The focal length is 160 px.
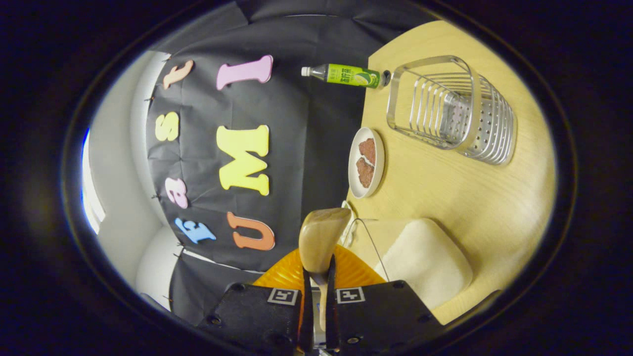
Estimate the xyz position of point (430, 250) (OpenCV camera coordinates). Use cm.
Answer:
(13.3, 9.3, 13.4)

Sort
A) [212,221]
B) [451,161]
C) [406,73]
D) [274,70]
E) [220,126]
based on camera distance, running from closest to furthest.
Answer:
[451,161] < [406,73] < [274,70] < [220,126] < [212,221]

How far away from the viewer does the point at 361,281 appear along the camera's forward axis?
2.98 inches

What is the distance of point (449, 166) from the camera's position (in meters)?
0.15

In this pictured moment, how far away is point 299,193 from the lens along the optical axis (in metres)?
0.74

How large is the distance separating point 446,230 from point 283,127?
0.66 metres

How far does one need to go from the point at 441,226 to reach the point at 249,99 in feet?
2.56

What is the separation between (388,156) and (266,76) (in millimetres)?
605

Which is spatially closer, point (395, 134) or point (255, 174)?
point (395, 134)

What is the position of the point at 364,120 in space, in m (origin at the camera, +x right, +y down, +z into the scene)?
(0.155, -0.228, 0.475)

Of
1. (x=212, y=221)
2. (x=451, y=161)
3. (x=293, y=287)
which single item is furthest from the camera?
(x=212, y=221)

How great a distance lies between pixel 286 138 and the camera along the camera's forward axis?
2.104 ft

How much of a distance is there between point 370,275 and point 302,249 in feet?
0.16

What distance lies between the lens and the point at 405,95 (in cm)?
24.5

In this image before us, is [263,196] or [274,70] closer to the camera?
[274,70]

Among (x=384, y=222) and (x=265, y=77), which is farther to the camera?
(x=265, y=77)

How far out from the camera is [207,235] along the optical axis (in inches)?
34.62

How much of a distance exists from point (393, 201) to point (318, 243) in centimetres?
25.4

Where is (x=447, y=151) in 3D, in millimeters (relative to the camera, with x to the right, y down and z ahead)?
(169, -45, 150)

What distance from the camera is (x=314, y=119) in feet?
1.99

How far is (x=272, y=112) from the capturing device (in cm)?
59.3

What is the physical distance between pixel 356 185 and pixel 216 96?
78.6 centimetres

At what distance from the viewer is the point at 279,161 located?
687 millimetres
